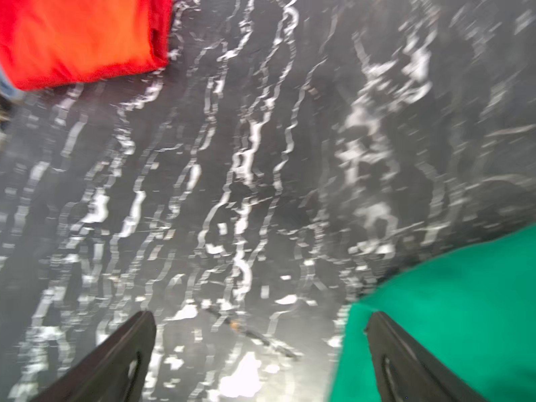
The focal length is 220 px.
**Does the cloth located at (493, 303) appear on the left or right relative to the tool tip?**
Right.

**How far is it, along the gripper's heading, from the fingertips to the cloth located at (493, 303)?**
1.6 inches.

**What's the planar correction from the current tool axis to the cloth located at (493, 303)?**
Right: 6.1 inches, then down: 1.5 inches.

